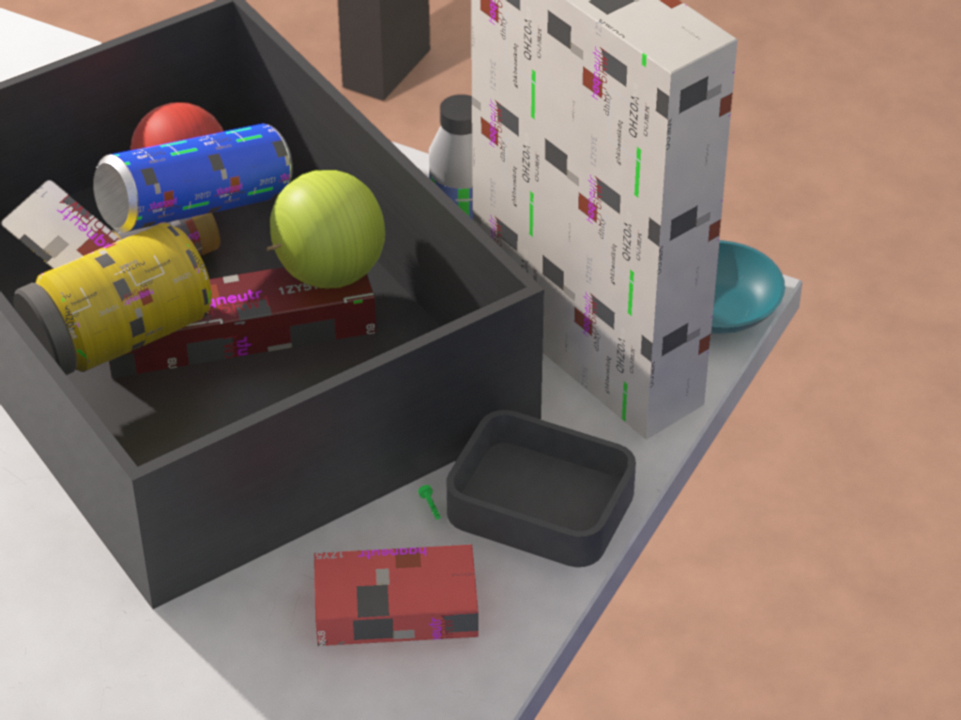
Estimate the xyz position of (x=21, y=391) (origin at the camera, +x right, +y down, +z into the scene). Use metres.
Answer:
(-0.303, 0.021, 1.520)

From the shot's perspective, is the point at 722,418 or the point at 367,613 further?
the point at 722,418

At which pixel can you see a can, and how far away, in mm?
[191,177], 1566 mm

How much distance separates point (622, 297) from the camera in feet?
4.92

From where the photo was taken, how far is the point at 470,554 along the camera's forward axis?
145.2cm

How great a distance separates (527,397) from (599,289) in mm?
91

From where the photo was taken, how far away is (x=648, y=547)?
104.62 inches

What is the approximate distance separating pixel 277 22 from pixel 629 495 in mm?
2014

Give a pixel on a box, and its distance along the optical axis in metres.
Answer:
[395,595], 1.428 metres

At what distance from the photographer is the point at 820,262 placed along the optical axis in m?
3.01

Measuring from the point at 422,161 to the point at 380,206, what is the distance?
0.464 feet

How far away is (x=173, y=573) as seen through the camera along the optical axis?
1.45 metres

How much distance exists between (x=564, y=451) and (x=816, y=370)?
1.38 meters

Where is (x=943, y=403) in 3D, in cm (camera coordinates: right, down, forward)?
(56.7, 5.3, 282.4)

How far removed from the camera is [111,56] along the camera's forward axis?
1.69 m

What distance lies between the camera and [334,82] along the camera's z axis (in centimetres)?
329.1

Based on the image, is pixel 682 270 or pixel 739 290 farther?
pixel 739 290

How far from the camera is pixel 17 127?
65.98 inches
